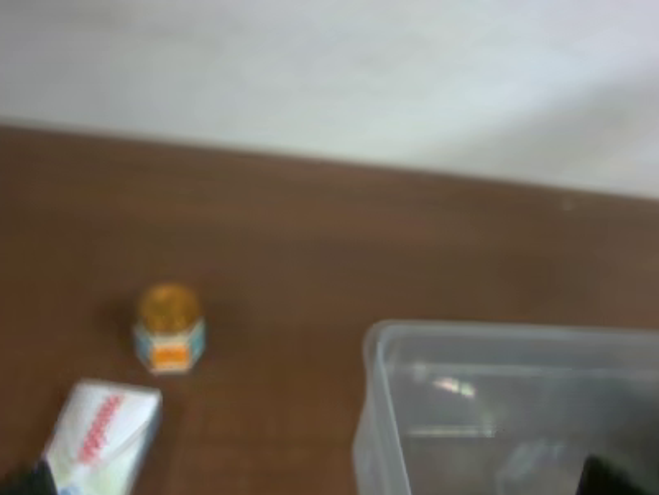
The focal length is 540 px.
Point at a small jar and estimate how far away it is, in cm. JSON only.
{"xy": [168, 328], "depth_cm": 34.1}
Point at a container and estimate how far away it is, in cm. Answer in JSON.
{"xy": [502, 400], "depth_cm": 34.5}
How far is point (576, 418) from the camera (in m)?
0.368
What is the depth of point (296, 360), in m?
0.396
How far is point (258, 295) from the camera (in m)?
0.443
